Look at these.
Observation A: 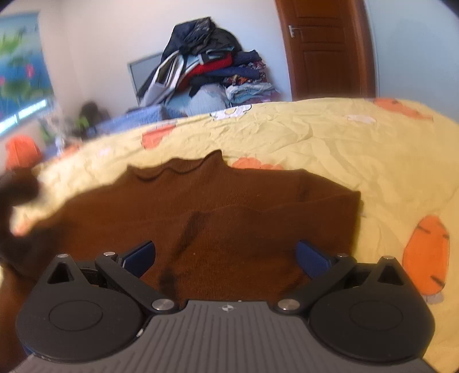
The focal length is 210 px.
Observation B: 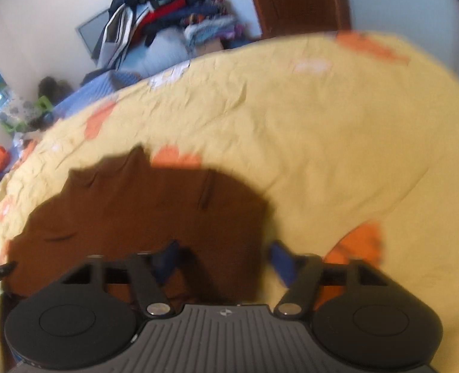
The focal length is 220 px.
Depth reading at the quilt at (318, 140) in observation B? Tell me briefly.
Estimated at 20.4 centimeters.
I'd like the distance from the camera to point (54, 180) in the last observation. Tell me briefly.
Roughly 34.0 centimeters.
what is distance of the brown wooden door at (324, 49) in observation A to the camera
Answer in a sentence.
It's 175.1 centimeters away.
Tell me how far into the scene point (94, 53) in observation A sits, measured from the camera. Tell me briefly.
193.1 centimeters from the camera.
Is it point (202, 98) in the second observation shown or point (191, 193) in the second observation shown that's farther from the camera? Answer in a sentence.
I think point (202, 98) in the second observation shown.
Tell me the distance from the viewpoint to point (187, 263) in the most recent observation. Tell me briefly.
Somewhere near 16.2 centimeters.
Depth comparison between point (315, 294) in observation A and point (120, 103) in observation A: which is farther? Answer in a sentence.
Point (120, 103) in observation A is further.
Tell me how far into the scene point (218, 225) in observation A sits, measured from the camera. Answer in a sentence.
It's 18.4 centimeters away.
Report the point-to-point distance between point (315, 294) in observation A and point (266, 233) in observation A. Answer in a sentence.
They're about 10.3 centimeters apart.
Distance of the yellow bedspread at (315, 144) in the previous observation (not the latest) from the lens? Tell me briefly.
27.9 centimeters, roughly.
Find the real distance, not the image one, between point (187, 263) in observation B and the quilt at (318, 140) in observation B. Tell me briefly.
Around 16.4 centimeters.
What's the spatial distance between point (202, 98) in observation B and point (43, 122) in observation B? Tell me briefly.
Just about 99.6 centimeters.
